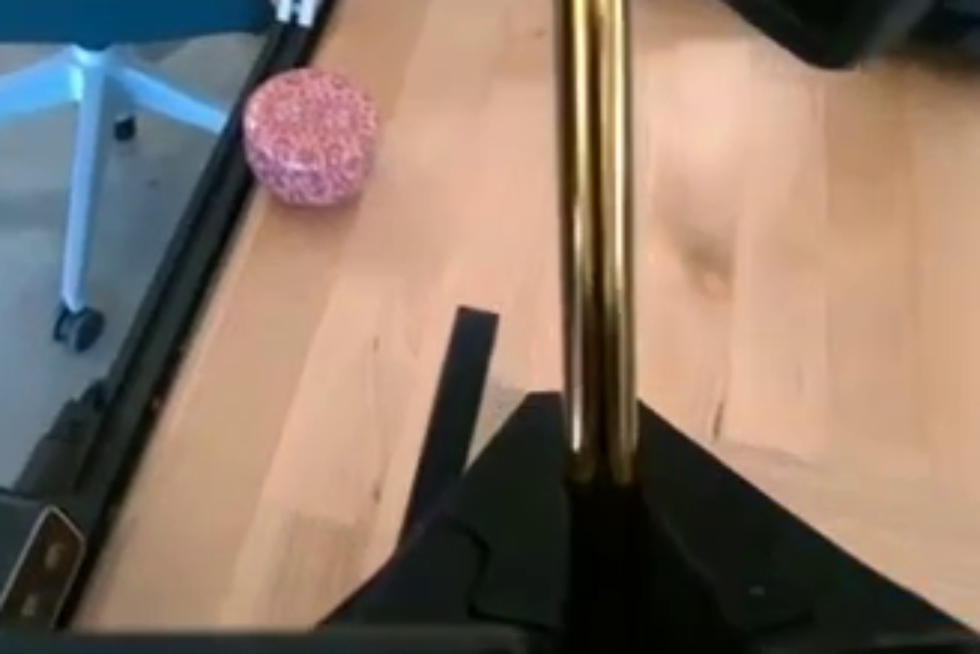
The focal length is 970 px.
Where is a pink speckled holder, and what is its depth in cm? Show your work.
Location: (306, 111)
Opposite edges: (309, 70), (309, 204)
Size in pixels = 204 - 70 = 134 px
Physical size ≈ 6.6 cm
Depth = focal length × physical size / size in pixels = 970 × 6.6 / 134 = 47.8 cm
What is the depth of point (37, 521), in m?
0.32
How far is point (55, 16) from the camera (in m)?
0.97
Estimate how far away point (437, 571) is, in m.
0.07
